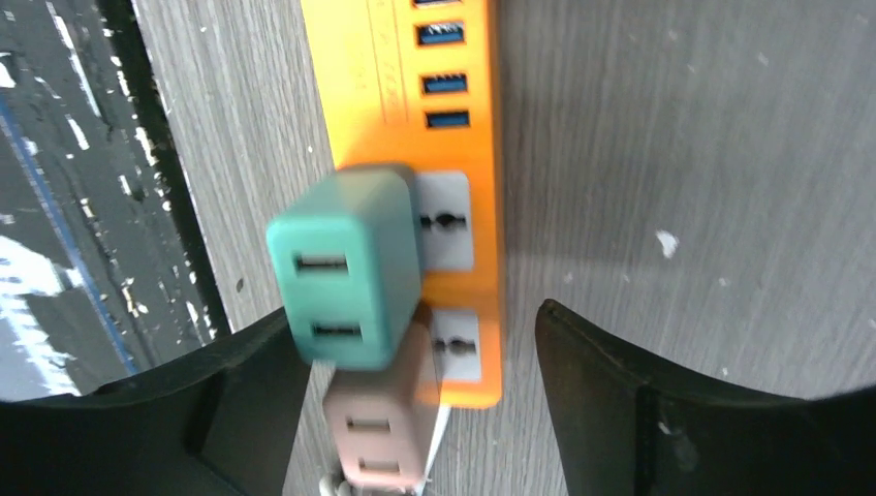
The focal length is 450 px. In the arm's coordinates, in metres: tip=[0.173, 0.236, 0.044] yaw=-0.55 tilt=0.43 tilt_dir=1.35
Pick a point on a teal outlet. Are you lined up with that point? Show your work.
Teal outlet: at (345, 235)
Where the gripper would land: (423, 307)
Offset right in the picture ≈ -0.010 m
Offset up in the picture ≈ 0.044 m
Picture right, in the arm's axes = (cos(yaw), sin(yaw)) = (cos(-0.55), sin(-0.55)) = (0.853, -0.523)
Picture up, in the arm's axes = (-sin(yaw), cos(yaw)) = (0.523, 0.853)
Move = offset right × picture right + offset up × picture up = -0.010 × (0.853, -0.523) + 0.044 × (0.523, 0.853) = (0.014, 0.043) m
Target = tip + move = (0.173, 0.236) + (0.014, 0.043) = (0.187, 0.279) m
Distance to move = √(0.014² + 0.043²) = 0.045 m
Lined up (within 0.02 m)? 0.045 ≥ 0.02, so no
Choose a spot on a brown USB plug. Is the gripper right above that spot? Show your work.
Brown USB plug: at (381, 403)
Where the gripper would land: (423, 307)
Offset right in the picture ≈ -0.006 m
Offset up in the picture ≈ -0.006 m
Picture right, in the arm's axes = (cos(yaw), sin(yaw)) = (cos(-0.55), sin(-0.55)) = (0.853, -0.523)
Picture up, in the arm's axes = (-sin(yaw), cos(yaw)) = (0.523, 0.853)
Move = offset right × picture right + offset up × picture up = -0.006 × (0.853, -0.523) + (-0.006) × (0.523, 0.853) = (-0.008, -0.002) m
Target = tip + move = (0.173, 0.236) + (-0.008, -0.002) = (0.165, 0.234) m
Distance to move = √((-0.008)² + (-0.002)²) = 0.008 m
Lined up (within 0.02 m)? 0.008 < 0.02, so yes
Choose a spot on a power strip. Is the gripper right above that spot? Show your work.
Power strip: at (403, 52)
Where the gripper would land: (423, 307)
Offset right in the picture ≈ -0.005 m
Offset up in the picture ≈ 0.078 m
Picture right, in the arm's axes = (cos(yaw), sin(yaw)) = (cos(-0.55), sin(-0.55)) = (0.853, -0.523)
Picture up, in the arm's axes = (-sin(yaw), cos(yaw)) = (0.523, 0.853)
Move = offset right × picture right + offset up × picture up = -0.005 × (0.853, -0.523) + 0.078 × (0.523, 0.853) = (0.037, 0.069) m
Target = tip + move = (0.173, 0.236) + (0.037, 0.069) = (0.210, 0.305) m
Distance to move = √(0.037² + 0.069²) = 0.078 m
Lined up (within 0.02 m)? 0.078 ≥ 0.02, so no
